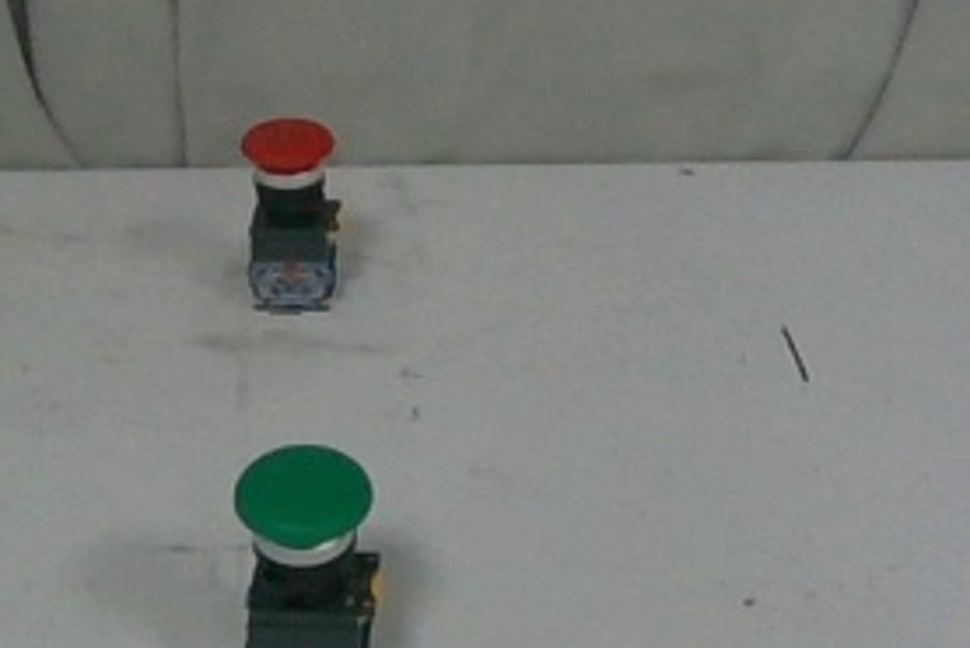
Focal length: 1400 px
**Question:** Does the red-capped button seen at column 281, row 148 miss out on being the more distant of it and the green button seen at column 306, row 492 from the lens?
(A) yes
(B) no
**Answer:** (B)

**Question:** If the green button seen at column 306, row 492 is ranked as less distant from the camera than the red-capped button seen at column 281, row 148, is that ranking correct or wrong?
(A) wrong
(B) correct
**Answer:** (B)

